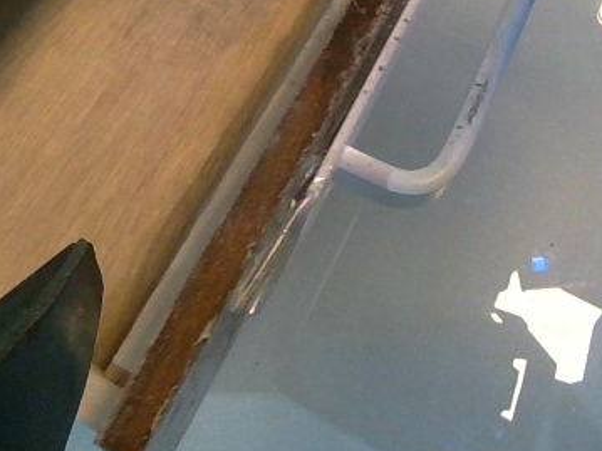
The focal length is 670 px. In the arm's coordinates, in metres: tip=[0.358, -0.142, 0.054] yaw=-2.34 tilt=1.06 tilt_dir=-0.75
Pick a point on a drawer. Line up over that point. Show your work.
Drawer: pixel (146, 94)
Where the gripper would land: (314, 442)
Gap right in the picture ≈ -0.058 m
Gap up in the picture ≈ 0.087 m
Picture right, in the arm's axes = (cos(yaw), sin(yaw)) = (cos(-2.34), sin(-2.34)) = (-0.696, -0.718)
Picture up, in the arm's axes = (-sin(yaw), cos(yaw)) = (0.718, -0.696)
Move = gap right × picture right + gap up × picture up = -0.058 × (-0.696, -0.718) + 0.087 × (0.718, -0.696) = (0.103, -0.019) m
Goal = tip + move = (0.358, -0.142) + (0.103, -0.019) = (0.461, -0.161) m
Distance to move = √(0.103² + (-0.019)²) = 0.105 m
Lined up before moving (within 0.02 m)? 0.105 ≥ 0.02, so no
